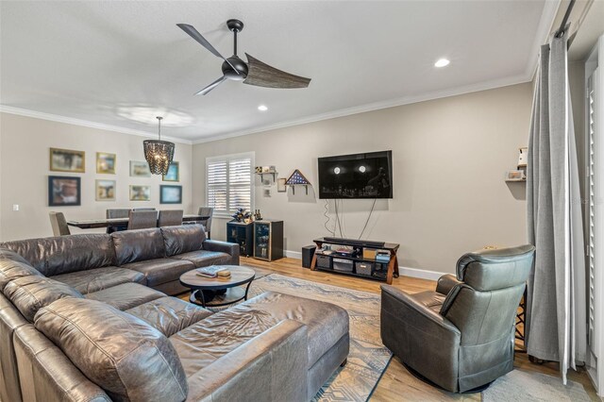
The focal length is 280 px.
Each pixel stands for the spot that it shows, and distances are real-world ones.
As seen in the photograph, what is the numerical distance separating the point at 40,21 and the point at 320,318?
11.7 feet

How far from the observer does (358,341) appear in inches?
98.6

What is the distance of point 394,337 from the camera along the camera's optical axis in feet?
7.06

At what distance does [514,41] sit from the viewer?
9.36 feet

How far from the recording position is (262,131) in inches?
246

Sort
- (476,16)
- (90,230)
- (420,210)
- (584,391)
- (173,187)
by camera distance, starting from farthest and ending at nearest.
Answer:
(173,187) → (90,230) → (420,210) → (476,16) → (584,391)

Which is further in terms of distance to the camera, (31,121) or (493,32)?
(31,121)

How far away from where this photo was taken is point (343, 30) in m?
2.66

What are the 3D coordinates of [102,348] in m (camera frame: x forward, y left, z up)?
(0.89, 0.64, -0.47)

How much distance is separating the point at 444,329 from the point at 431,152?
3161mm

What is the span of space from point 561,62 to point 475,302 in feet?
6.00

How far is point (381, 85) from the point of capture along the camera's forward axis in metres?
3.96

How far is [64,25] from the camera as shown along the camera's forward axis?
2596mm

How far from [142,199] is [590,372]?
7.72 metres

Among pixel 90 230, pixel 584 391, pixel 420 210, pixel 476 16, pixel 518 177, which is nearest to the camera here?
pixel 584 391

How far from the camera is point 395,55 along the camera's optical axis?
311 centimetres

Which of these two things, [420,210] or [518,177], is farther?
[420,210]

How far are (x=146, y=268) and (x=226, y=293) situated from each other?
1.01 m

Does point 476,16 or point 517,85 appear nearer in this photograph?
point 476,16

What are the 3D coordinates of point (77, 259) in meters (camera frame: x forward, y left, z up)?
(3.11, 2.51, -0.65)

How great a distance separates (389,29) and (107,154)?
244 inches

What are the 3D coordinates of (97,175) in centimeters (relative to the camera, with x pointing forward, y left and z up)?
(597, 439, 54)

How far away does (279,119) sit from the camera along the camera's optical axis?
566 centimetres
